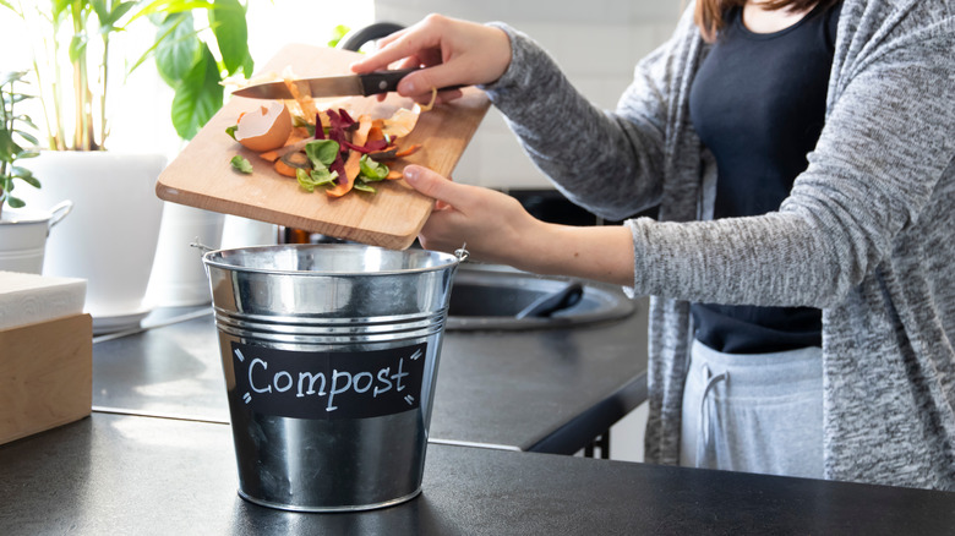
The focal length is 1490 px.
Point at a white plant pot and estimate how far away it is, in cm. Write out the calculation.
Location: (103, 228)
Opposite edges: (88, 152), (123, 328)
Apparent size = √((123 - 88)² + (328 - 152)²) = 179 px
Actual size ≈ 19.5 cm
Distance from the camera = focal length · actual size / apparent size = 1490 · 19.5 / 179 = 162.3 cm
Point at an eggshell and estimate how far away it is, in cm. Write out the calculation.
Location: (265, 127)
Opposite edges: (235, 140), (290, 115)
Apparent size = √((290 - 235)² + (140 - 115)²) = 60 px
Actual size ≈ 5.1 cm
Distance from the camera = focal length · actual size / apparent size = 1490 · 5.1 / 60 = 126.6 cm
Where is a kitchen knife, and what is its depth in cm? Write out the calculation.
Location: (331, 86)
Opposite edges: (233, 93), (448, 88)
Apparent size = √((448 - 233)² + (93 - 88)²) = 215 px
Actual size ≈ 20.0 cm
Distance from the camera = focal length · actual size / apparent size = 1490 · 20.0 / 215 = 138.6 cm
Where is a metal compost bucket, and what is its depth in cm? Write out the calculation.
Location: (331, 370)
Opposite edges: (328, 245), (331, 509)
Apparent size = √((331 - 328)² + (509 - 245)²) = 264 px
Actual size ≈ 18.5 cm
Distance from the camera = focal length · actual size / apparent size = 1490 · 18.5 / 264 = 104.4 cm
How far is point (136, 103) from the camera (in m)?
2.122
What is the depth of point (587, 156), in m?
1.564
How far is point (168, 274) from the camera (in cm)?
189.9
